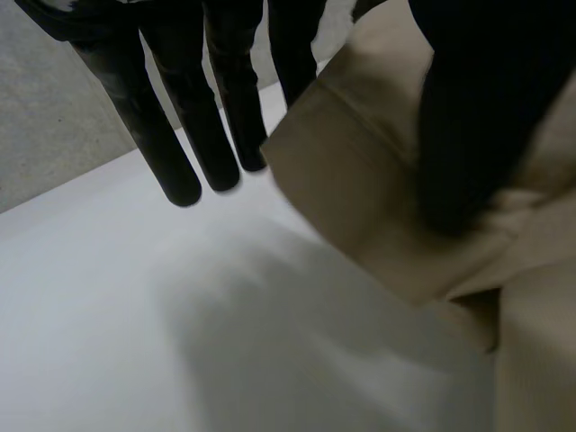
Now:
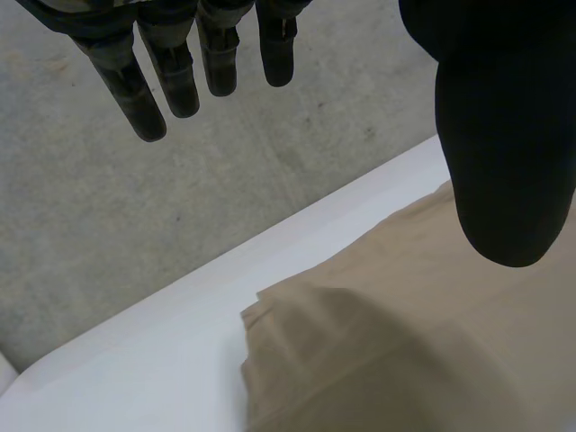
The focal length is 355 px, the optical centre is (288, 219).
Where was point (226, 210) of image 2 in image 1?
[36, 142]
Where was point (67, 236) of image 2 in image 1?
out of view
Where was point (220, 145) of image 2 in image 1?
[19, 54]
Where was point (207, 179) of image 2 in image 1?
[2, 99]
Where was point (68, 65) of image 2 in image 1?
out of view
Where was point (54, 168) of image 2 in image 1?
out of view
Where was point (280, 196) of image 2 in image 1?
[111, 129]
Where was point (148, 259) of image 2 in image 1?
out of view
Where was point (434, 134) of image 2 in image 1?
hidden
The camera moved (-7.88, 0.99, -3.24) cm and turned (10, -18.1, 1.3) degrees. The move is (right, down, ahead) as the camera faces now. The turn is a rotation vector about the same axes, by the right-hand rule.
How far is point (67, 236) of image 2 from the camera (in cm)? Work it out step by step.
Same point in image 1: out of view, so can't triangulate
Depth ≈ 58.9 cm
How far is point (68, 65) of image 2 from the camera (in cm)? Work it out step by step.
Same point in image 1: out of view, so can't triangulate
Depth ≈ 55.5 cm
